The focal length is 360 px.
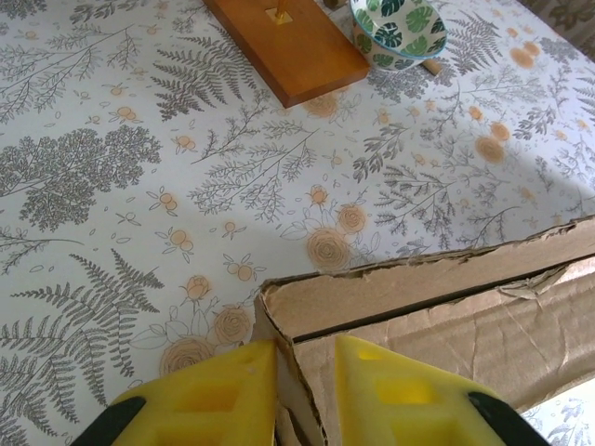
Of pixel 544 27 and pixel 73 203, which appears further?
pixel 544 27

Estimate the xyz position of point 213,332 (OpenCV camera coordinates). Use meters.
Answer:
(-0.066, 0.082, 0.272)

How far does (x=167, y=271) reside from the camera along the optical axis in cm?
28.1

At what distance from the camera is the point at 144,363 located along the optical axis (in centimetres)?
25.2

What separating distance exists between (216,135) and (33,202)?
0.518ft

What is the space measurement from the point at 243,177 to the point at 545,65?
0.521m

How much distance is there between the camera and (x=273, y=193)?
334 millimetres

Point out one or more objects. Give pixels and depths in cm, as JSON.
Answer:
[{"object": "leaf-patterned bowl", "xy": [398, 23], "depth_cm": 45.4}]

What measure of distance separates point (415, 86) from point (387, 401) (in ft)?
1.469

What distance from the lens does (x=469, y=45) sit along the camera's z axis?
519mm

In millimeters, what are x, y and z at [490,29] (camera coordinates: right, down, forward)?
(292, -299, 552)

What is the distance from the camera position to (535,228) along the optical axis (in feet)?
1.327

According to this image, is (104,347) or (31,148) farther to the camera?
(31,148)

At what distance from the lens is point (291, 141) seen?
364mm

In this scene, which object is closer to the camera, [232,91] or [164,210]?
[164,210]

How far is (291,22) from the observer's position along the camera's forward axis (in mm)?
411

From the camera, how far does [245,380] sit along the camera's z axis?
70 millimetres

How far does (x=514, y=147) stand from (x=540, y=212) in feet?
0.298
